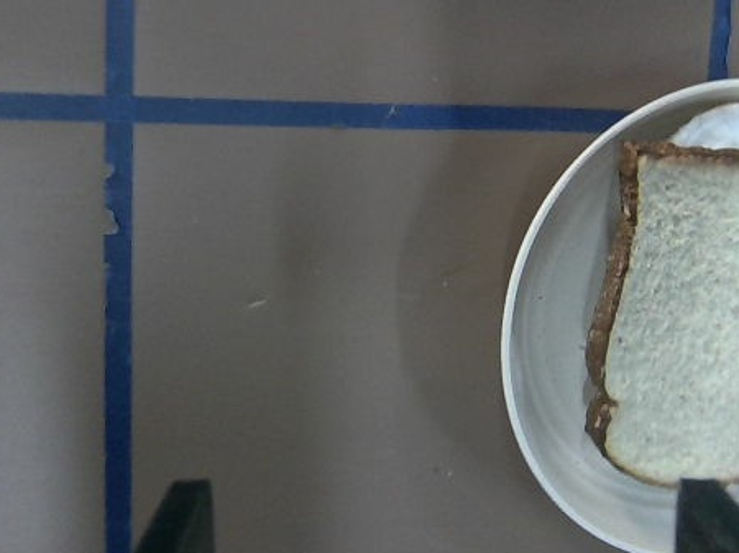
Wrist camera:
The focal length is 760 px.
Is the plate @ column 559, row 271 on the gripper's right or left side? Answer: right
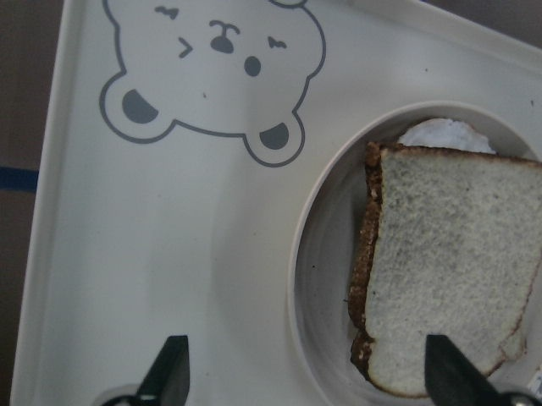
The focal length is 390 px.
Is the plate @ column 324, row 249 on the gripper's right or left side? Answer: right
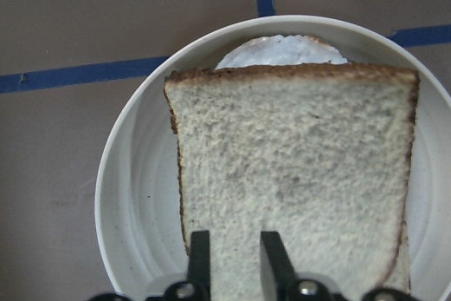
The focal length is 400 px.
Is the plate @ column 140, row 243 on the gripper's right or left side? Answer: left
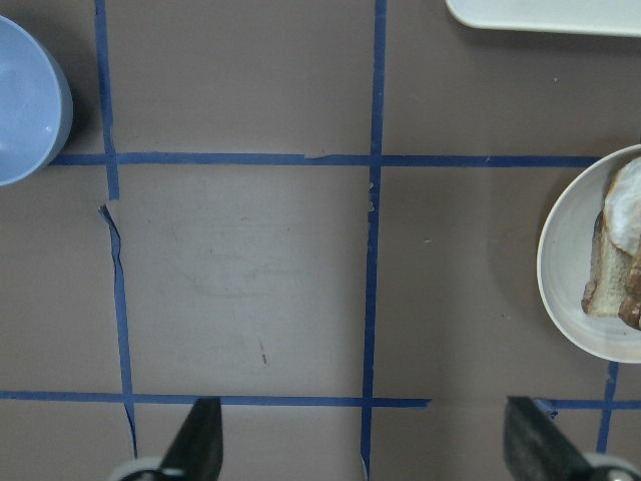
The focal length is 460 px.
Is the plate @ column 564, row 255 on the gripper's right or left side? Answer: right
